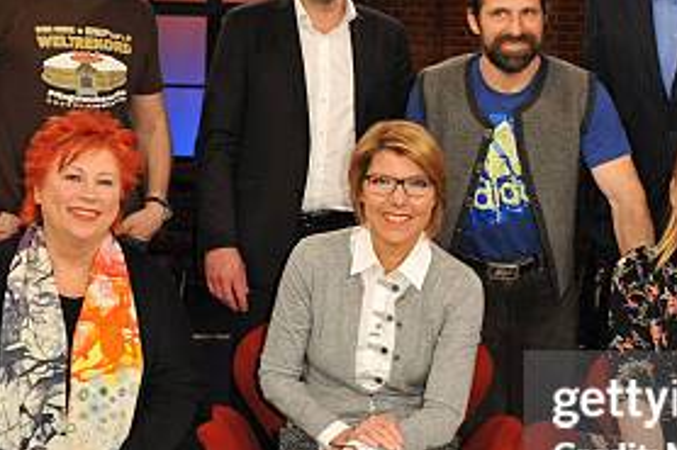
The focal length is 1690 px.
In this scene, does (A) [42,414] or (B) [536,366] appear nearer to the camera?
(A) [42,414]

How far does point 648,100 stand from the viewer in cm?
434

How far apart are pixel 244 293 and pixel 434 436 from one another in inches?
33.3

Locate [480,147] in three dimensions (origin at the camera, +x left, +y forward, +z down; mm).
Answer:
(-356, 4218, -194)

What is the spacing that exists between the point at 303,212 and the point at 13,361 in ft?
3.82

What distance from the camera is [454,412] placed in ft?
12.5

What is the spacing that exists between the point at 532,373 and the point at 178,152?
25.9 ft

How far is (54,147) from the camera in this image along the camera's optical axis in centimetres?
354

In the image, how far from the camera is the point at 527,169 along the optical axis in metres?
4.21

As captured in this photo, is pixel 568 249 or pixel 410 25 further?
pixel 410 25

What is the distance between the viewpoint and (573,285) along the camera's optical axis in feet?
14.3

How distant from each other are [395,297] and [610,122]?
0.78 m

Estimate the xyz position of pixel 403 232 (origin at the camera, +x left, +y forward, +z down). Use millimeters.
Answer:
(-148, 3869, 17)

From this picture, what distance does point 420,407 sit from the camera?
3889 millimetres

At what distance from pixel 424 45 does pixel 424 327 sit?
26.3 feet

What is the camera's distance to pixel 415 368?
3.90m

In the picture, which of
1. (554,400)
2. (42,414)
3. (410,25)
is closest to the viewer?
(42,414)

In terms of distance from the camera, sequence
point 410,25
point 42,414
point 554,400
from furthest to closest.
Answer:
point 410,25 → point 554,400 → point 42,414

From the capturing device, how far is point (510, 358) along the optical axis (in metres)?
4.26

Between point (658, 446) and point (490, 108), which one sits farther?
point (490, 108)

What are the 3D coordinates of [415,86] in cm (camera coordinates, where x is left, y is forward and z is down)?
(-20, 439, -36)

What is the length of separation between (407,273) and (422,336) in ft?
0.49

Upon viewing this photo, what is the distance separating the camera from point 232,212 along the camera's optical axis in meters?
4.44
